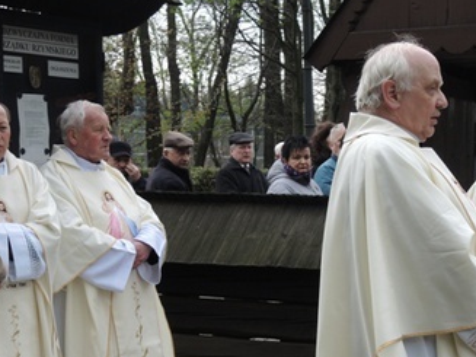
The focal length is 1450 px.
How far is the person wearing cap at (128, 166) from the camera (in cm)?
1044.9
